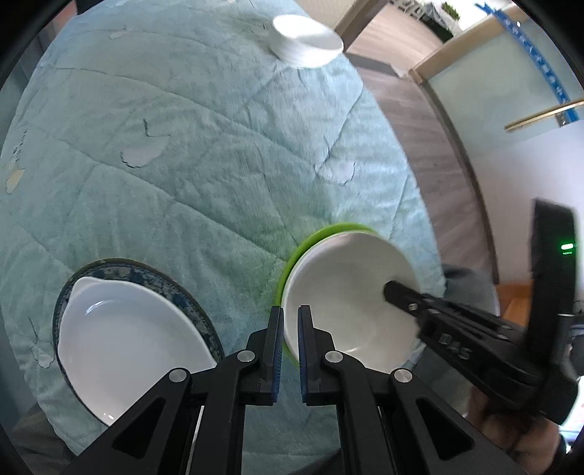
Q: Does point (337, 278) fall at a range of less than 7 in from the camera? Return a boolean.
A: True
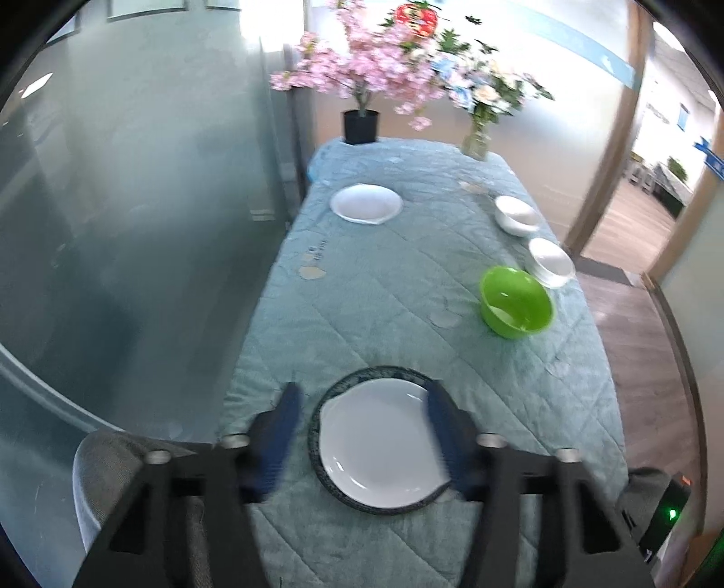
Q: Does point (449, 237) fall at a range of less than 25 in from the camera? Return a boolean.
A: True
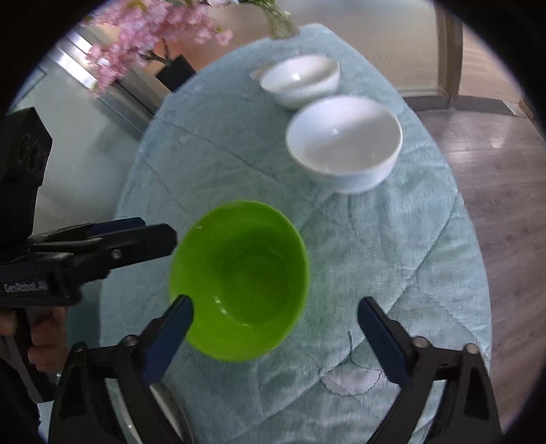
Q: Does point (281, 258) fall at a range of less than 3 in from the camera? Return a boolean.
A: False
